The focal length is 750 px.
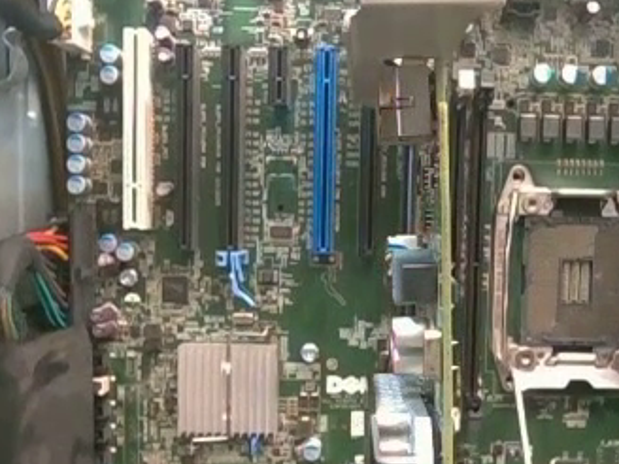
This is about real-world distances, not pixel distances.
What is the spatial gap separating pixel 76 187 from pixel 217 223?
0.207ft

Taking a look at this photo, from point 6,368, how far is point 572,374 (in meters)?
0.230

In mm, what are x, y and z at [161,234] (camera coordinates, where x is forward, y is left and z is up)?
(342, 66, -2)

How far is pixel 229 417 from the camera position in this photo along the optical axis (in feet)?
1.109

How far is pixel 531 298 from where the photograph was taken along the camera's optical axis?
331 millimetres

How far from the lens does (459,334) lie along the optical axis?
33.2cm

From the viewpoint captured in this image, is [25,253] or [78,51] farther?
[78,51]

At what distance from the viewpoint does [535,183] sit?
1.088ft

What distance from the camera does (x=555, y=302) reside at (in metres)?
0.331

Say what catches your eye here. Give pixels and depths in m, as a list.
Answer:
- green motherboard (272,189): 0.339 m

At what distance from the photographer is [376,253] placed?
0.337 meters

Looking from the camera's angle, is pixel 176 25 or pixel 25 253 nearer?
pixel 25 253

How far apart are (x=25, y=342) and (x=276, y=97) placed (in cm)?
14.6

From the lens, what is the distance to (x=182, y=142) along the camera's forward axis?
338 millimetres

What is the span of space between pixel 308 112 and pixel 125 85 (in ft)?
0.261

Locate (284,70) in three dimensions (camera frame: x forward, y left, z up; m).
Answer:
(0.333, 0.011, 0.071)

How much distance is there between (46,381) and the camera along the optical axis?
27.6cm
